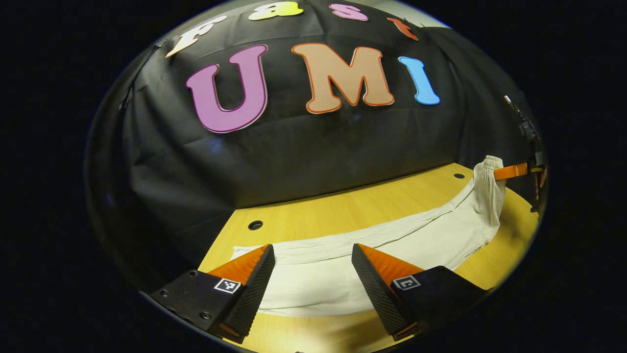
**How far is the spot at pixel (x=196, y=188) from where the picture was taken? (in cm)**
I'd say 49.0cm.

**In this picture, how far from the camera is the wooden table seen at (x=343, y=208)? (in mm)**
Around 489mm.

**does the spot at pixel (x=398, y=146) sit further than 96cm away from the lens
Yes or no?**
No.

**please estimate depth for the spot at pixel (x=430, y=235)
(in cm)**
Close to 27.5cm.

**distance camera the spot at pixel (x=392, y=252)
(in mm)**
Close to 272mm.

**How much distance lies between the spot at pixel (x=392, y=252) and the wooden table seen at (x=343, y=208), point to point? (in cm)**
The distance is about 24.0cm.

